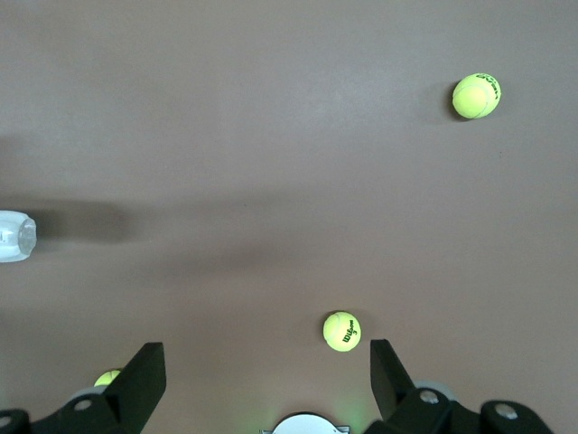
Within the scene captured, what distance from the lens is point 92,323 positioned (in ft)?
2.260

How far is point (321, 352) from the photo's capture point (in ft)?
2.271

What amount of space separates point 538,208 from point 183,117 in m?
0.643

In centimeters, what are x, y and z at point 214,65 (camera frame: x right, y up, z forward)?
(-12.7, 25.2, 57.5)

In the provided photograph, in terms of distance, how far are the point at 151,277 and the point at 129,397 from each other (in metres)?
0.588

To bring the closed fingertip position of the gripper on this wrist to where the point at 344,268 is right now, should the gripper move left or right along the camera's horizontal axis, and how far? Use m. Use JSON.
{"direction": "right", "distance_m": 0.110}

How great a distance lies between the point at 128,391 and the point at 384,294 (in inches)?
23.53

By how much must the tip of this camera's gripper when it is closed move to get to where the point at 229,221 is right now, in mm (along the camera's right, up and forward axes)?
(-101, 55, 472)

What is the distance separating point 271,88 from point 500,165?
41.6cm

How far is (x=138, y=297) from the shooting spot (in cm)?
67.4

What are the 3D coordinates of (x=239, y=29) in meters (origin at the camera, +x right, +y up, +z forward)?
(-0.083, 0.305, 0.561)

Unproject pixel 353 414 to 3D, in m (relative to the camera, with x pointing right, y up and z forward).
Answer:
(0.130, -0.409, 0.724)

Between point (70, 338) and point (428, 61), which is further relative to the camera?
point (70, 338)

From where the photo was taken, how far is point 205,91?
0.585 m

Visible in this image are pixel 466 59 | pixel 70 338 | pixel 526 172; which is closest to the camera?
pixel 466 59

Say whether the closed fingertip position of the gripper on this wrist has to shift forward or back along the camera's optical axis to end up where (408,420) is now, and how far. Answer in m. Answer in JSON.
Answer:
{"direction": "back", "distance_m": 0.070}

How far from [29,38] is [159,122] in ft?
0.801

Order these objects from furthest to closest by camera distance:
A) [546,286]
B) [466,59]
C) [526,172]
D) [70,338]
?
[70,338] → [546,286] → [526,172] → [466,59]

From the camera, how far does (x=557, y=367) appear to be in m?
0.688

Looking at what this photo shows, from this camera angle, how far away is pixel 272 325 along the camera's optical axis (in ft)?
2.236

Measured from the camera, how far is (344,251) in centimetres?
64.4

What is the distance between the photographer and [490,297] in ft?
2.158

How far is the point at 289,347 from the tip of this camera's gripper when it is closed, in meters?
0.563

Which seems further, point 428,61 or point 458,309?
point 458,309

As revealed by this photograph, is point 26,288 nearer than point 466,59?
No

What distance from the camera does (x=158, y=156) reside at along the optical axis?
2.007 ft

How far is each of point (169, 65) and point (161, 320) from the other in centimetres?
47.0
